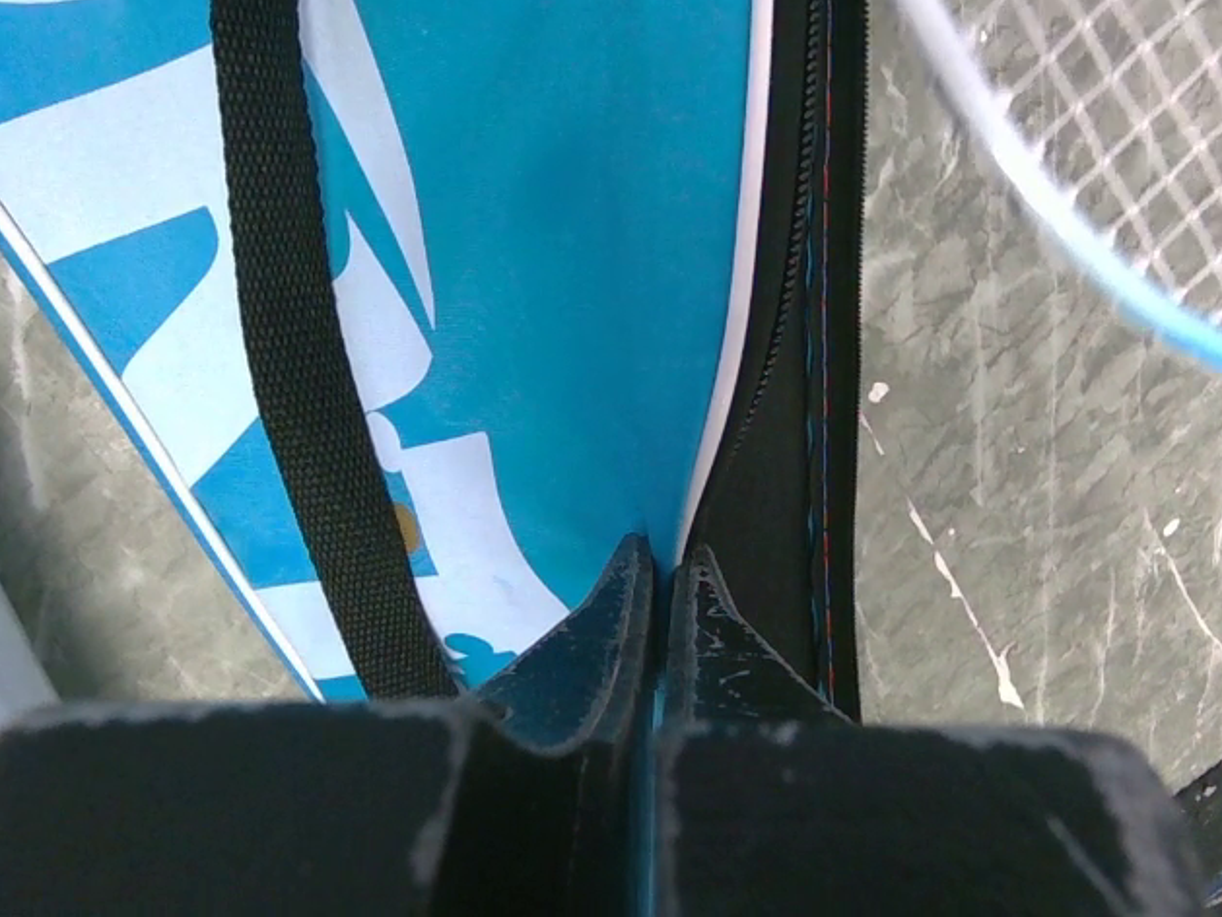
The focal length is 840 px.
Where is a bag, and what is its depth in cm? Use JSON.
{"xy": [428, 232], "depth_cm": 19.8}
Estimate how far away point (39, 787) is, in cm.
3.2
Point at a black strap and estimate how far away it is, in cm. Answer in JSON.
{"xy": [307, 401], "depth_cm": 20.6}
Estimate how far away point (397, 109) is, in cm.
18.9
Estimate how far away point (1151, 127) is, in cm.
25.9
